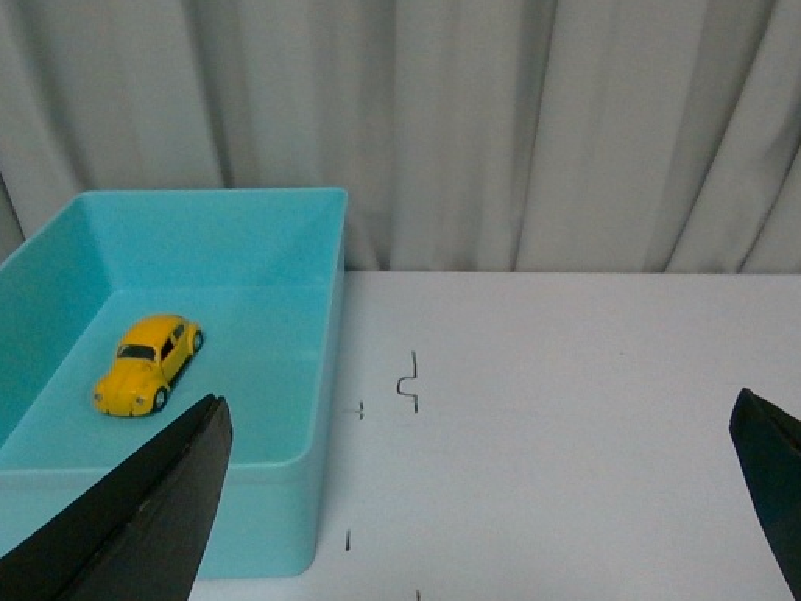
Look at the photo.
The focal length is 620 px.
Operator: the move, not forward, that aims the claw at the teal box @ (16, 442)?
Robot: 284 mm left, 247 mm down
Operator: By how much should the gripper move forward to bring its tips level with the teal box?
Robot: 231 mm
